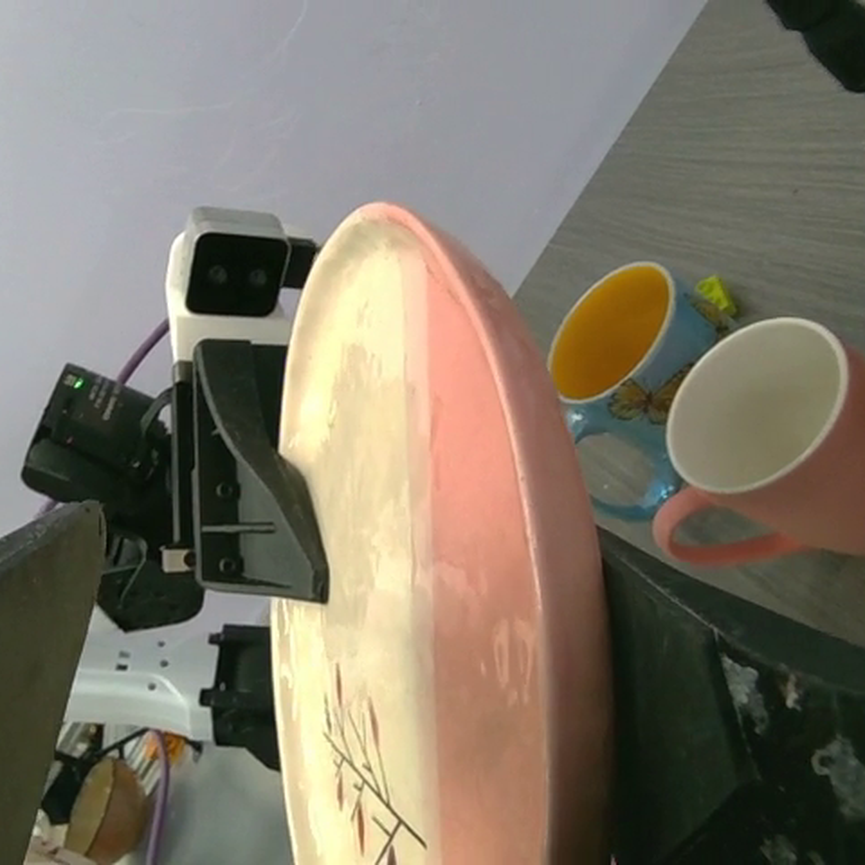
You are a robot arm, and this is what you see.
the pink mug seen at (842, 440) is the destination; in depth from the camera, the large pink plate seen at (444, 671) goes farther
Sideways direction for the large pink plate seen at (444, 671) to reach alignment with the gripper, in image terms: left.
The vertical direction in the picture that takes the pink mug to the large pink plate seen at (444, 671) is down.
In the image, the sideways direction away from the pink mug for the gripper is left.
